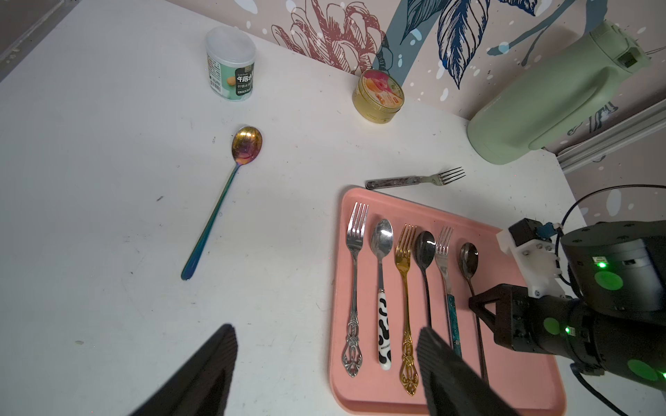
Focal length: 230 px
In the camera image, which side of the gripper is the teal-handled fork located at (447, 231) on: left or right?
Right
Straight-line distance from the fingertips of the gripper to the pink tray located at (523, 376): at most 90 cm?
Yes
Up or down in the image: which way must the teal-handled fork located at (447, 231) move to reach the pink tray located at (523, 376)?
Down
